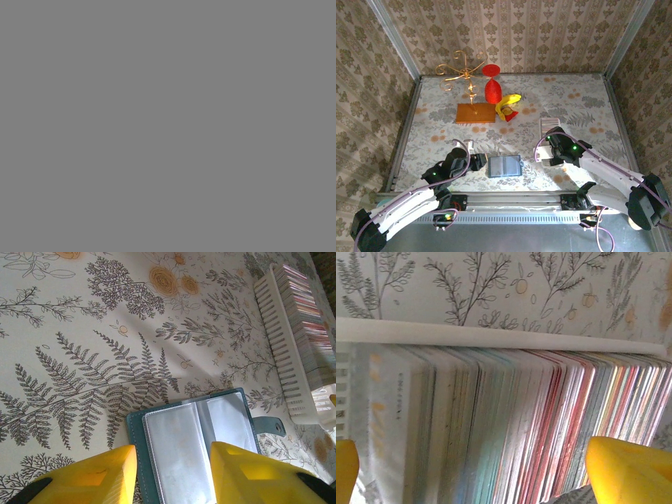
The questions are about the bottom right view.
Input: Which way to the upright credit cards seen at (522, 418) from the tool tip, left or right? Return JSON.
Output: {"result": "right"}
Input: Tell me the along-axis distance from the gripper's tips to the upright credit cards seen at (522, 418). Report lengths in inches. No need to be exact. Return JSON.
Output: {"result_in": 1}
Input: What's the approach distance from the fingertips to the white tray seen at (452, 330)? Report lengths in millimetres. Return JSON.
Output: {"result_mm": 29}
